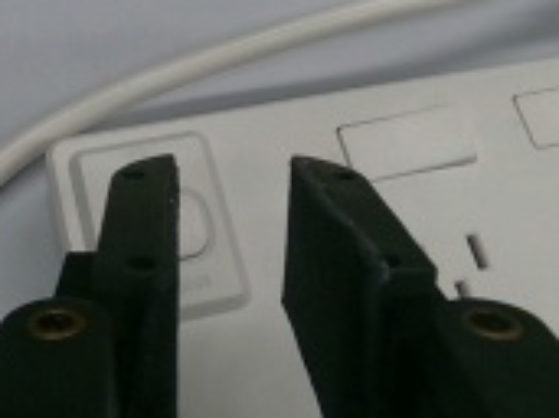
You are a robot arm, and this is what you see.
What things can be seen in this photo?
Gripper fingers, a power strip, a cord
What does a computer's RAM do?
Temporarily holds data in use
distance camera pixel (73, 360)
0.068 meters
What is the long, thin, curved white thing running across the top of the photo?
A cord
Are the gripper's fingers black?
Yes, they are
